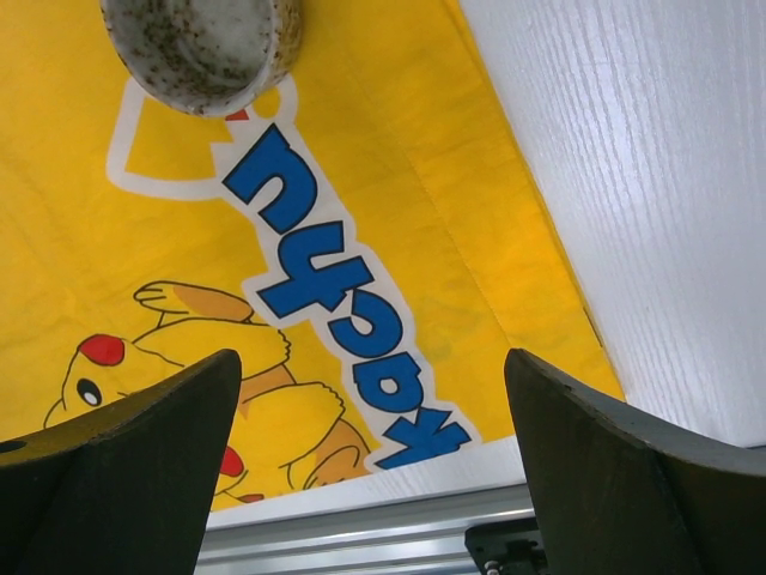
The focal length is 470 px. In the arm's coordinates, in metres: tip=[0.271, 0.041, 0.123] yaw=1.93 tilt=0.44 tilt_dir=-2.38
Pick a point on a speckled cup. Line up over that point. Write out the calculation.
Speckled cup: pixel (204, 56)
Going straight down, the gripper lands at: (410, 238)
Error right in the image ≈ -0.097 m
Error up in the image ≈ 0.085 m
Image right, in the arm's axes = (cos(yaw), sin(yaw)) = (cos(1.93), sin(1.93)) = (-0.352, 0.936)
Image up, in the arm's axes = (-sin(yaw), cos(yaw)) = (-0.936, -0.352)
Move = error right × image right + error up × image up = -0.097 × (-0.352, 0.936) + 0.085 × (-0.936, -0.352) = (-0.045, -0.121) m
New position = tip + move = (0.271, 0.041) + (-0.045, -0.121) = (0.226, -0.080) m
Length of the move = √((-0.045)² + (-0.121)²) = 0.129 m
Lined up before moving (within 0.02 m)? 0.129 ≥ 0.02, so no
